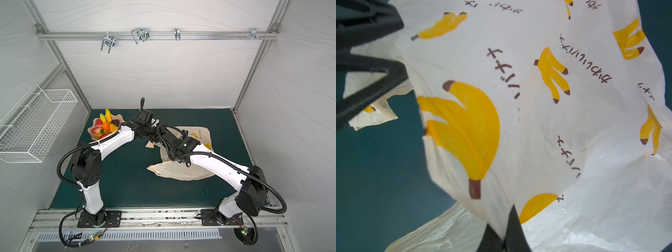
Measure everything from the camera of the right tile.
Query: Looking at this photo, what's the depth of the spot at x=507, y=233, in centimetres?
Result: The camera is 7.0 cm from the spot at x=507, y=233.
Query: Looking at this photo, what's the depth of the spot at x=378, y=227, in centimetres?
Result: The camera is 28.9 cm from the spot at x=378, y=227.
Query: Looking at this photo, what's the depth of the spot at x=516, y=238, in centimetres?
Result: The camera is 6.8 cm from the spot at x=516, y=238.
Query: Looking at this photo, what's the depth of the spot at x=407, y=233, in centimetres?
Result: The camera is 28.1 cm from the spot at x=407, y=233.
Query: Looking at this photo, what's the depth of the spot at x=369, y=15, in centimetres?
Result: The camera is 8.4 cm from the spot at x=369, y=15.
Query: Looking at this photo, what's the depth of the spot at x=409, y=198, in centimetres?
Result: The camera is 28.1 cm from the spot at x=409, y=198.
